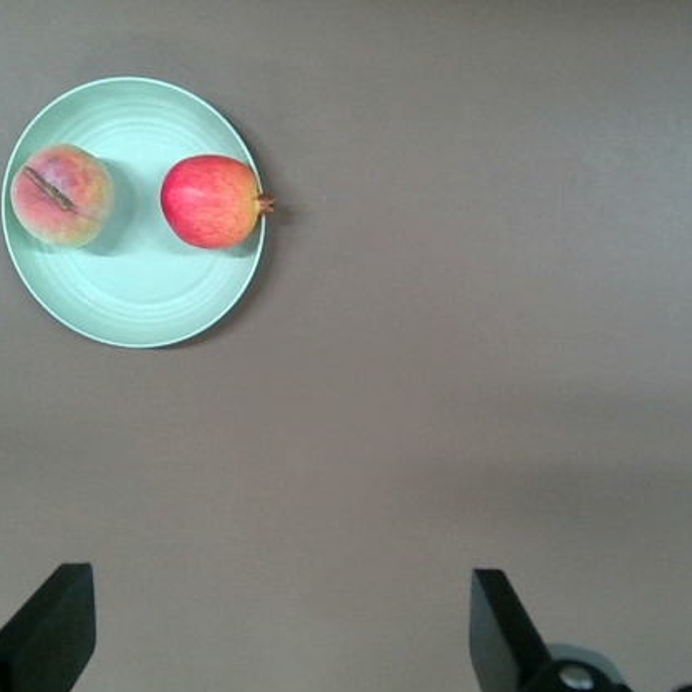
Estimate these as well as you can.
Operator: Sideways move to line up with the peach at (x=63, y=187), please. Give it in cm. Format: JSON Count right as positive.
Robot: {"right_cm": -19.7}
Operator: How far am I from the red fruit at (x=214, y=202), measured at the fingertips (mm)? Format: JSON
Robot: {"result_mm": 377}
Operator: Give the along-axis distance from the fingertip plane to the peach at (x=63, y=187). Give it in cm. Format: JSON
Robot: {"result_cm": 36.4}
